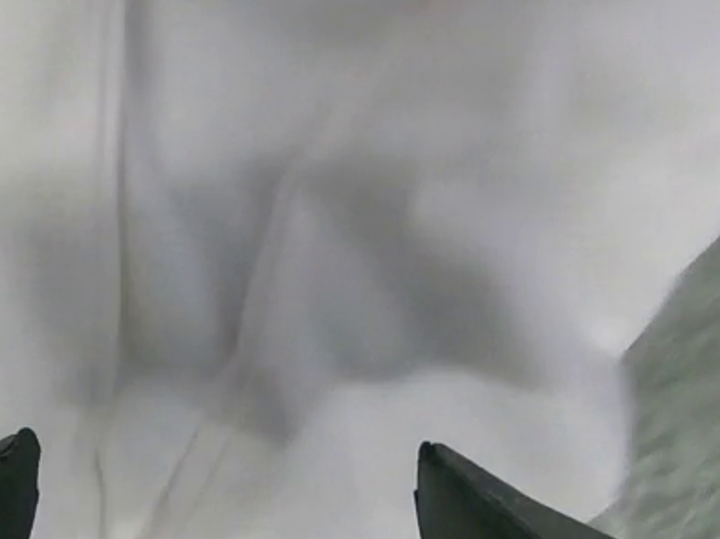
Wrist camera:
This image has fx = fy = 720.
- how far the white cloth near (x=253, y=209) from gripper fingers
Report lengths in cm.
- about 5.5 cm
